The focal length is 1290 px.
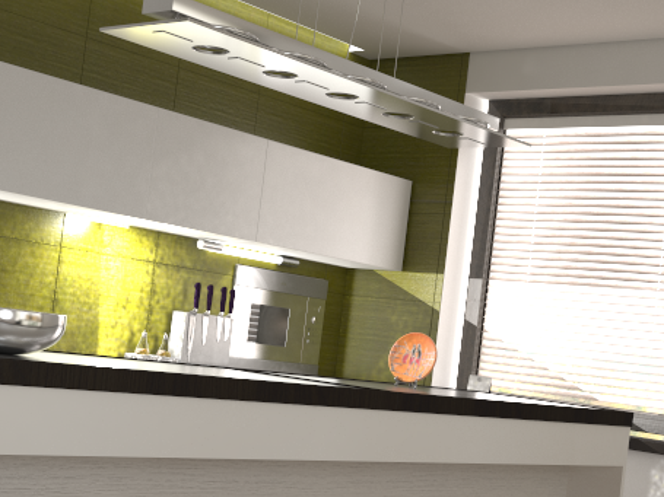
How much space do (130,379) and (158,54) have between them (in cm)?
277

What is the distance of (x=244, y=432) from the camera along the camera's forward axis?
313cm

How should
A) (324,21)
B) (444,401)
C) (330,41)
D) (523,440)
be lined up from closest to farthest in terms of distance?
(444,401) → (523,440) → (324,21) → (330,41)

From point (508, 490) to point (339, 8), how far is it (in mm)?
2198

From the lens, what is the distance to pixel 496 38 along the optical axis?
5.84 m

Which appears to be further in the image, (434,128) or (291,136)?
(291,136)

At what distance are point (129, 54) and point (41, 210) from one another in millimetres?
774

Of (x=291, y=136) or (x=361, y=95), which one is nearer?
(x=361, y=95)

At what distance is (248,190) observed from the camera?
5.32 meters

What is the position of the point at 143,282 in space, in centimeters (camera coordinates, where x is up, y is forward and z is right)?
(-14, 533, -78)

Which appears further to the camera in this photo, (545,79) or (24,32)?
(545,79)

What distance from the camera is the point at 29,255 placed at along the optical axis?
4849 mm

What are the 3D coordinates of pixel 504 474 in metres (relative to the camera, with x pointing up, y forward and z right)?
(-0.78, 4.51, 0.58)

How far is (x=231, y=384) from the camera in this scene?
10.1ft

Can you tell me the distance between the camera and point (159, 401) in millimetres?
2895

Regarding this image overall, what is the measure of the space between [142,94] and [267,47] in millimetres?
1979

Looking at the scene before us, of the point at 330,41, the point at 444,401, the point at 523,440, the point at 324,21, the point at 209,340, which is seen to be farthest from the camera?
the point at 330,41

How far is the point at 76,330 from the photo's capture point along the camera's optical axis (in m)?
5.05

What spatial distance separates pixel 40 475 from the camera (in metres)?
2.89

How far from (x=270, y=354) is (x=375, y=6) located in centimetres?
164

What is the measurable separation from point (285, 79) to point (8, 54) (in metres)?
1.46

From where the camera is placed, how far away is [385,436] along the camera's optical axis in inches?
142

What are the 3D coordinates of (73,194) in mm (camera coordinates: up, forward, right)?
(195, 4580, -924)
